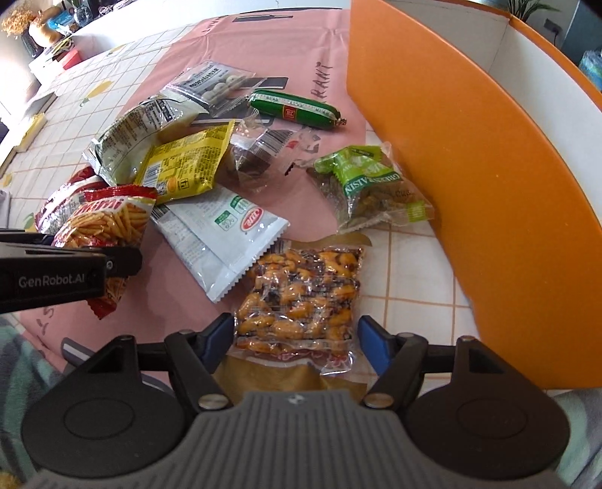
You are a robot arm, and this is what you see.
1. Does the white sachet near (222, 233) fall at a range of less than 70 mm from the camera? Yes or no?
no
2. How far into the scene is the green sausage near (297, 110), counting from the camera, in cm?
approx. 21.2 cm
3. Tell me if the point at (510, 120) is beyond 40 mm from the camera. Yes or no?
yes
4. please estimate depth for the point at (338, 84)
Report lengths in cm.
approx. 24.9 cm
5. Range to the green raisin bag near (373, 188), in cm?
approx. 16.2 cm
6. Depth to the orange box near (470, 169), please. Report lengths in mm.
approx. 124 mm
